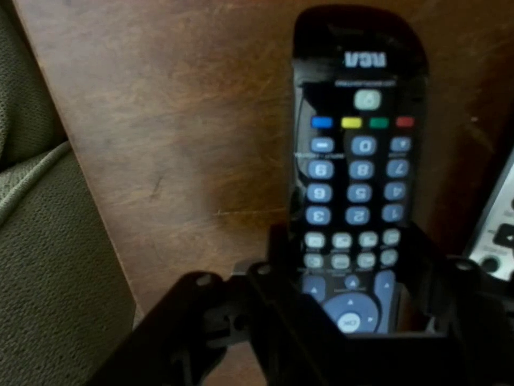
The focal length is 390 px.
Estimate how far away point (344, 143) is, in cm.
13.4
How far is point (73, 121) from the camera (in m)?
0.16
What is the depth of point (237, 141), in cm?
16.4
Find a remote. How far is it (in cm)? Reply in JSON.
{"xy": [361, 71], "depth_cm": 12.7}
